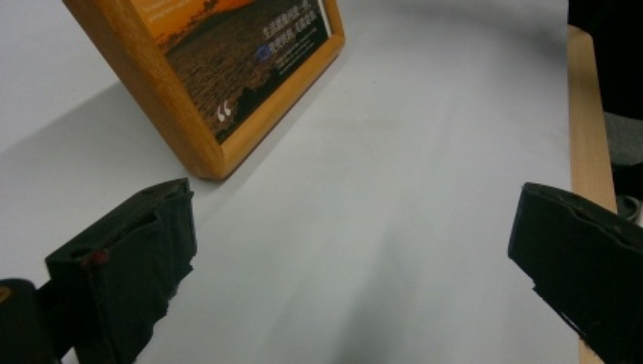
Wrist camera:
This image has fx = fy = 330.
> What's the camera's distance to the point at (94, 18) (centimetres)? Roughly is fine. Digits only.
12
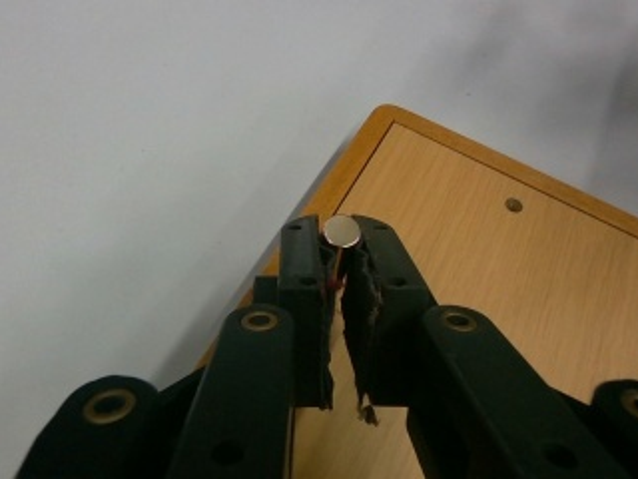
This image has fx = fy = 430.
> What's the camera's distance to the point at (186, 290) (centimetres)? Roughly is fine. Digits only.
14
